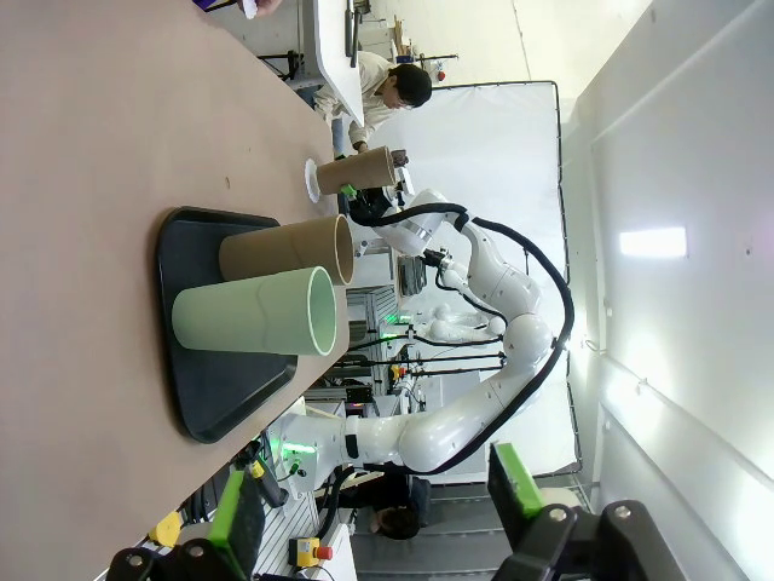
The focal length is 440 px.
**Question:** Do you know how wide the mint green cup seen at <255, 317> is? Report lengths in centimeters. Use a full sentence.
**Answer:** The width of the mint green cup seen at <255, 317> is 7.1 centimeters.

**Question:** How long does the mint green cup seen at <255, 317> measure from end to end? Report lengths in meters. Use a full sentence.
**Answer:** Measured along its longest side, the mint green cup seen at <255, 317> is about 0.177 meters.

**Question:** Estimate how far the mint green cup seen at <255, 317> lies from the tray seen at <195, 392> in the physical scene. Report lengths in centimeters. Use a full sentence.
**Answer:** As the crow flies, the tray seen at <195, 392> to the mint green cup seen at <255, 317> is 14.1 centimeters.

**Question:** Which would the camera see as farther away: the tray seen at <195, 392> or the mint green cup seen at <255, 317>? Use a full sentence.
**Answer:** Out of the tray seen at <195, 392> and the mint green cup seen at <255, 317>, the one further from the camera is the tray.

